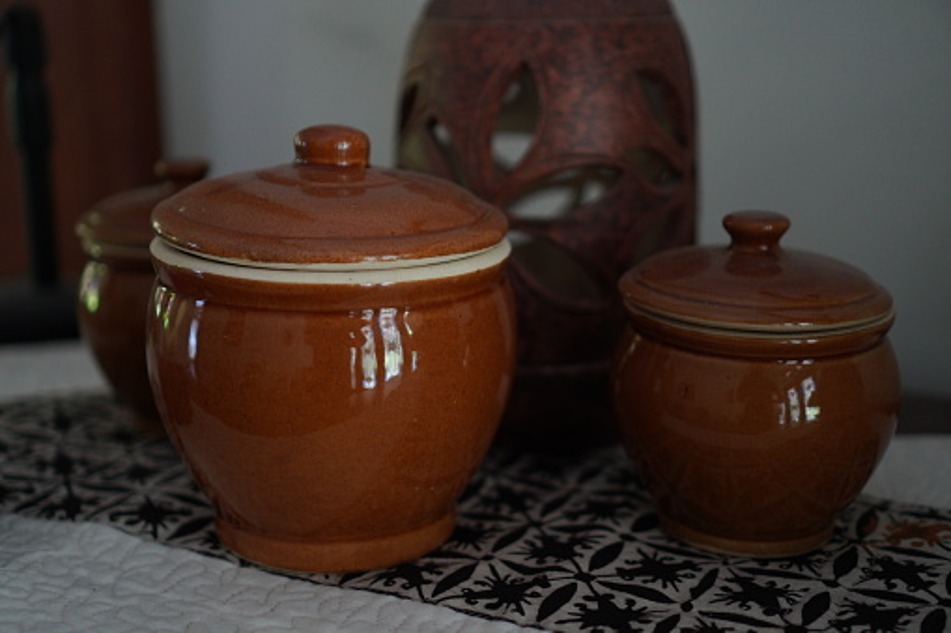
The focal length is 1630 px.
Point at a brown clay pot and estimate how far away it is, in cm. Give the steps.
Location: (329, 351)
Opposite edges: (322, 127), (340, 568)
Size in the image = √((340 − 322)² + (568 − 127)²) = 441 px
Real size ≈ 18.5 cm
Depth = focal length × real size ÷ size in the image = 1630 × 18.5 ÷ 441 = 68.4 cm
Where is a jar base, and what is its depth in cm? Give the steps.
Location: (335, 548)
Opposite edges: (225, 546), (445, 540)
Size in the image = √((445 − 225)² + (546 − 540)²) = 220 px
Real size ≈ 9.7 cm
Depth = focal length × real size ÷ size in the image = 1630 × 9.7 ÷ 220 = 71.9 cm
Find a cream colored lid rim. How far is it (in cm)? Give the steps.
Location: (337, 271)
Opposite edges: (154, 256), (497, 264)
Size in the image = √((497 − 154)² + (264 − 256)²) = 343 px
Real size ≈ 14.0 cm
Depth = focal length × real size ÷ size in the image = 1630 × 14.0 ÷ 343 = 66.5 cm
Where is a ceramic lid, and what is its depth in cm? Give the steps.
Location: (329, 211)
Opposite edges: (157, 211), (505, 219)
Size in the image = √((505 − 157)² + (219 − 211)²) = 348 px
Real size ≈ 14.4 cm
Depth = focal length × real size ÷ size in the image = 1630 × 14.4 ÷ 348 = 67.4 cm
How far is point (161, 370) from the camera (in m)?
0.70
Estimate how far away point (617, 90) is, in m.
0.79
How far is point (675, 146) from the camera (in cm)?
81.8
